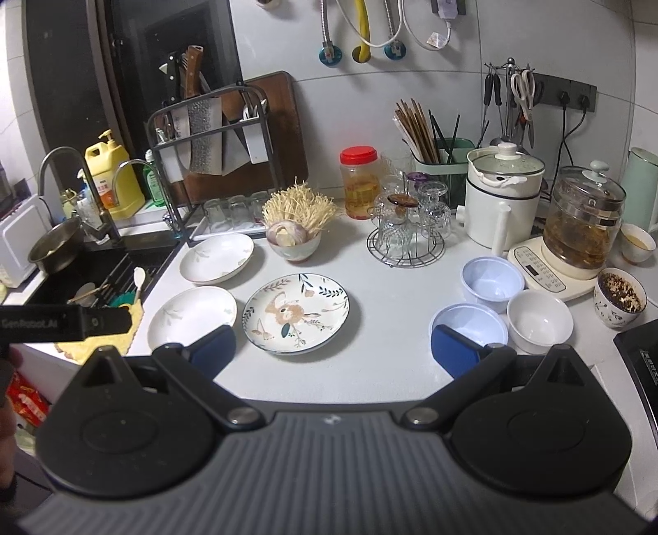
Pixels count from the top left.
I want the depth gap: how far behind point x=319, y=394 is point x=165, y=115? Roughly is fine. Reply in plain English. Estimated 19 cm.
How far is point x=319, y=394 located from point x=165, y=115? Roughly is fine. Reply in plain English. 67 cm or so.
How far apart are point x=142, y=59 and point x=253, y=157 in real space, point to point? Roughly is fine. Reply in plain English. I get 67 cm.
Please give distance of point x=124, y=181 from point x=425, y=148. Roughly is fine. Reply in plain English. Roughly 99 cm in a straight line.
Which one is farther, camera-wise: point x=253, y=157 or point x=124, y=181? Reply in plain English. Point x=124, y=181 is farther.
